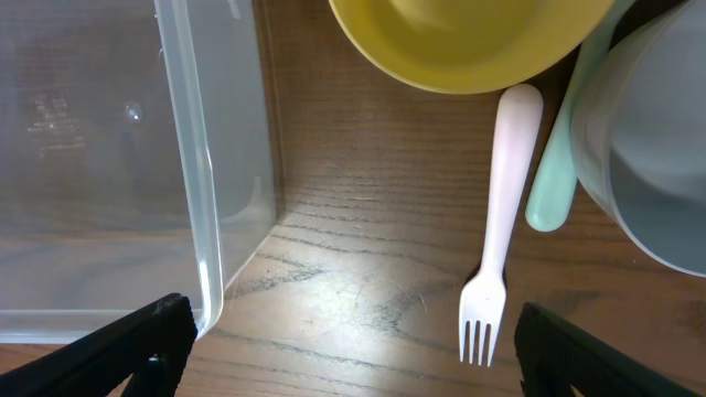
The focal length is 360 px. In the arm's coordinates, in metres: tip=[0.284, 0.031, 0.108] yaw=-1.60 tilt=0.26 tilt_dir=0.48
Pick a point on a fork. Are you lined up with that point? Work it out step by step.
Fork: at (483, 293)
Going straight down, the gripper lands at: (377, 215)
Gap right in the image ≈ 0.064 m
Gap up in the image ≈ -0.043 m
Image right, in the arm's axes = (cos(yaw), sin(yaw)) = (cos(-1.60), sin(-1.60)) = (-0.029, -1.000)
Image up, in the arm's axes = (-sin(yaw), cos(yaw)) = (1.000, -0.029)
Move = gap right · image right + gap up · image up = 0.064 · (-0.029, -1.000) + (-0.043) · (1.000, -0.029) = (-0.045, -0.063) m
New position = tip + move = (0.284, 0.031) + (-0.045, -0.063) = (0.239, -0.032) m
Length of the move = √((-0.045)² + (-0.063)²) = 0.077 m
Lined up (within 0.02 m)? 0.077 ≥ 0.02, so no
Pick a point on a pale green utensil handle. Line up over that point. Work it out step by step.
Pale green utensil handle: at (549, 200)
Going straight down, the gripper lands at: (377, 215)
Gap right in the image ≈ 0.092 m
Gap up in the image ≈ 0.015 m
Image right, in the arm's axes = (cos(yaw), sin(yaw)) = (cos(-1.60), sin(-1.60)) = (-0.029, -1.000)
Image up, in the arm's axes = (-sin(yaw), cos(yaw)) = (1.000, -0.029)
Move = gap right · image right + gap up · image up = 0.092 · (-0.029, -1.000) + 0.015 · (1.000, -0.029) = (0.012, -0.092) m
New position = tip + move = (0.284, 0.031) + (0.012, -0.092) = (0.296, -0.061) m
Length of the move = √(0.012² + (-0.092)²) = 0.093 m
Lined up already (within 0.02 m)? 0.093 ≥ 0.02, so no
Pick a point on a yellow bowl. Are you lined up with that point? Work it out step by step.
Yellow bowl: at (455, 45)
Going straight down, the gripper lands at: (377, 215)
Gap right in the image ≈ 0.038 m
Gap up in the image ≈ 0.093 m
Image right, in the arm's axes = (cos(yaw), sin(yaw)) = (cos(-1.60), sin(-1.60)) = (-0.029, -1.000)
Image up, in the arm's axes = (-sin(yaw), cos(yaw)) = (1.000, -0.029)
Move = gap right · image right + gap up · image up = 0.038 · (-0.029, -1.000) + 0.093 · (1.000, -0.029) = (0.092, -0.041) m
New position = tip + move = (0.284, 0.031) + (0.092, -0.041) = (0.376, -0.010) m
Length of the move = √(0.092² + (-0.041)²) = 0.101 m
Lined up (within 0.02 m)? 0.101 ≥ 0.02, so no
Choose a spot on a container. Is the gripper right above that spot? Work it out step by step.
Container: at (138, 192)
Going straight down, the gripper lands at: (377, 215)
Gap right in the image ≈ -0.155 m
Gap up in the image ≈ 0.008 m
Image right, in the arm's axes = (cos(yaw), sin(yaw)) = (cos(-1.60), sin(-1.60)) = (-0.029, -1.000)
Image up, in the arm's axes = (-sin(yaw), cos(yaw)) = (1.000, -0.029)
Move = gap right · image right + gap up · image up = -0.155 · (-0.029, -1.000) + 0.008 · (1.000, -0.029) = (0.012, 0.155) m
New position = tip + move = (0.284, 0.031) + (0.012, 0.155) = (0.296, 0.186) m
Length of the move = √(0.012² + 0.155²) = 0.155 m
Lined up (within 0.02 m)? 0.155 ≥ 0.02, so no
